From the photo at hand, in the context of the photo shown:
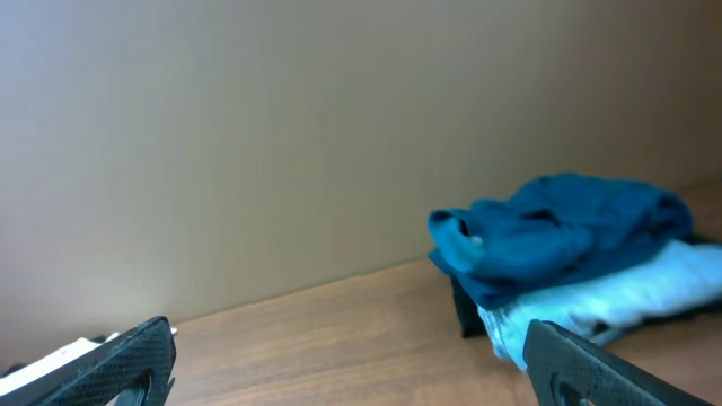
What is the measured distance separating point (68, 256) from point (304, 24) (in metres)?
0.607

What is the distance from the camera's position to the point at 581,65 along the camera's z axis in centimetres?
52.0

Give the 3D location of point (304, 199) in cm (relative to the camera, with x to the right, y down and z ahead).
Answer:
(-8.9, -0.5, 61.4)

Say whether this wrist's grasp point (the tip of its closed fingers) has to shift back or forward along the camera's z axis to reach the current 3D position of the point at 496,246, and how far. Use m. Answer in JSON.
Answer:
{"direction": "forward", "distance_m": 0.276}

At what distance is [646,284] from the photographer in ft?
1.086

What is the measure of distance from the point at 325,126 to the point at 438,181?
0.656 ft

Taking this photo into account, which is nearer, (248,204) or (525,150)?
(525,150)

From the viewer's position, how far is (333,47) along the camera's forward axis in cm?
52.8

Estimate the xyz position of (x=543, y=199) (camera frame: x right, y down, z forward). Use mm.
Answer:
(240, -4, 471)

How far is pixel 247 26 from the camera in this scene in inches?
20.69

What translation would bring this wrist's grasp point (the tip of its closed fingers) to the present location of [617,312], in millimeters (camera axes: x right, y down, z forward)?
(232, 64, 227)

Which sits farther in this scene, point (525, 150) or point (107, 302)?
point (107, 302)

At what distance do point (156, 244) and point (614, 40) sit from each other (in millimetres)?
799

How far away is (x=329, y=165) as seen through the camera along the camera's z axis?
590 millimetres

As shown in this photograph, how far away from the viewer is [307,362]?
476 mm

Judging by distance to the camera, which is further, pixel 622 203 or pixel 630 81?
pixel 630 81

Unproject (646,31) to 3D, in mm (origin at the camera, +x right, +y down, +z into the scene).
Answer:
(399, -236, 500)

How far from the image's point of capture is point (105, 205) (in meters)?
0.635

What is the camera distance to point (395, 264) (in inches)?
25.60

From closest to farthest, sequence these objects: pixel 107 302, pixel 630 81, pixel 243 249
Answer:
pixel 630 81 < pixel 243 249 < pixel 107 302

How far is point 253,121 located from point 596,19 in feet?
1.680

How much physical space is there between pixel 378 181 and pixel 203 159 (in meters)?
0.288

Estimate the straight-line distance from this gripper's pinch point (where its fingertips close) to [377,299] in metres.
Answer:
0.486

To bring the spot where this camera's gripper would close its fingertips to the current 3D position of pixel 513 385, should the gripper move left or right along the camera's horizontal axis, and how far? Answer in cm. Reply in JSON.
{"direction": "right", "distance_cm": 14.8}

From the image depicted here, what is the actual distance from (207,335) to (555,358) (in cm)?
66.4

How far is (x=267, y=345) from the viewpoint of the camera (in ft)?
1.782

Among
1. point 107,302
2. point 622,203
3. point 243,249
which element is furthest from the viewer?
point 107,302
